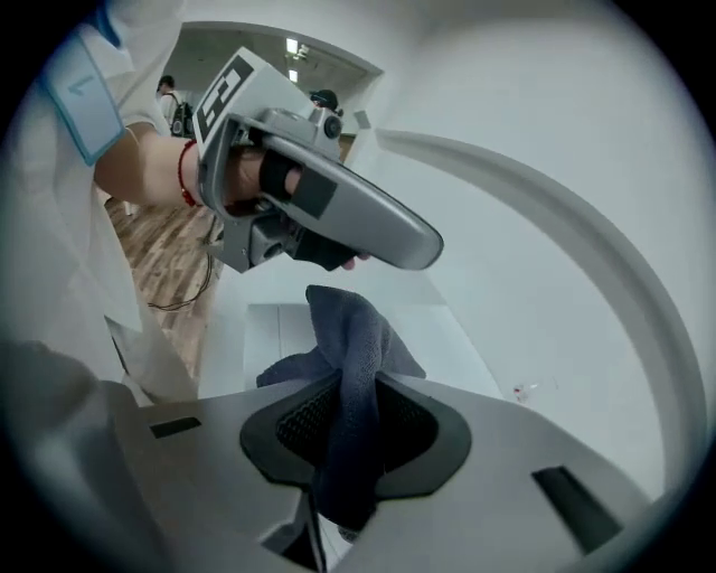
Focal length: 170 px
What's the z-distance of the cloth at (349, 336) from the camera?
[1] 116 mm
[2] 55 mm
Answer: 1
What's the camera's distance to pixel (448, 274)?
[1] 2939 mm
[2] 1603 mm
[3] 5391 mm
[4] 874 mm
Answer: 4
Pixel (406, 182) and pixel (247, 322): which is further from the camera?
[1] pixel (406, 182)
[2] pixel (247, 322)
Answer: 1
